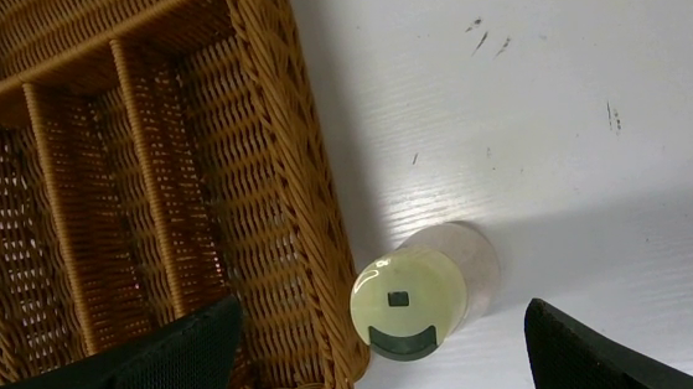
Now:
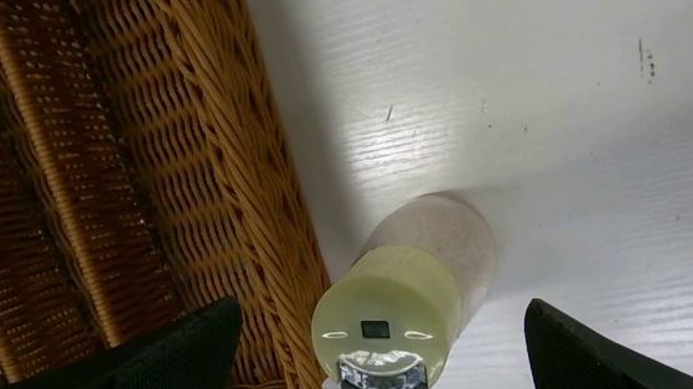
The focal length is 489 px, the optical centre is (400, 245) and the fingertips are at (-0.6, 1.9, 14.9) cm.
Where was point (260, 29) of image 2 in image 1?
[317, 98]
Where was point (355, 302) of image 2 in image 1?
[383, 278]
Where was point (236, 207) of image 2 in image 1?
[294, 223]
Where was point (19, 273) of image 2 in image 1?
[109, 285]
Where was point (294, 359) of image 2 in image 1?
[332, 348]
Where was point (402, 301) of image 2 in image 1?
[420, 276]
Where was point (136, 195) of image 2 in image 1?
[210, 223]
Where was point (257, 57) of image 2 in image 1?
[314, 117]
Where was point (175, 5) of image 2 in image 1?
[261, 75]
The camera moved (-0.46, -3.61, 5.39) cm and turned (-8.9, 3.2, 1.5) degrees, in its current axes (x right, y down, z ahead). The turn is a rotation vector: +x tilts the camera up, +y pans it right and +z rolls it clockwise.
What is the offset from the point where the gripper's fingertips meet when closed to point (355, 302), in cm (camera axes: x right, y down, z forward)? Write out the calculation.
Same point in image 1: (383, 278)
Lens distortion: small
Without the rotation = (383, 278) rotated by (8.9, -3.2, -1.5) degrees = (355, 203)
Shift in y = 203 - 302 = -99 px
Pixels from centre = 203 - 245 = -42 px
Depth = (focal length * move down - pixels from centre * move ahead) / shift = (489 * (-3.61) - (-42) * 5.39) / (-99) = (-1765.29 - (-226.38)) / (-99) = -1538.91 / (-99) = 15.5 cm
Right of the camera = (x - centre x) * depth / focal length = (355 - 400) * 15.5 / 489 = -1.4 cm
Down from the camera = (y - centre y) * depth / focal length = (302 - 245) * 15.5 / 489 = 1.8 cm
Offset = (right, down, depth) - fingertips = (-1.4, 1.8, 15.5) - (-0.6, 1.9, 14.9) = (-0.8, -0.1, 0.6) cm
If I closed now, would that point be between the fingertips? yes
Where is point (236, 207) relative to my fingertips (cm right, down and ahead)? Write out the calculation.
Same point in image 1: (294, 223)
Lens distortion: small
Without the rotation = (294, 223) rotated by (8.9, -3.2, -1.5) degrees = (261, 148)
Shift in y = 148 - 207 = -59 px
Pixels from centre = 148 - 245 = -97 px
Depth = (focal length * move down - pixels from centre * move ahead) / shift = (489 * (-3.61) - (-97) * 5.39) / (-59) = (-1765.29 - (-522.83)) / (-59) = -1242.46 / (-59) = 21.1 cm
Right of the camera = (x - centre x) * depth / focal length = (236 - 400) * 21.1 / 489 = -7.1 cm
Down from the camera = (y - centre y) * depth / focal length = (207 - 245) * 21.1 / 489 = -1.6 cm
Offset = (right, down, depth) - fingertips = (-7.1, -1.6, 21.1) - (-0.6, 1.9, 14.9) = (-6.5, -3.5, 6.2) cm
If I closed now, would that point be between the fingertips? no
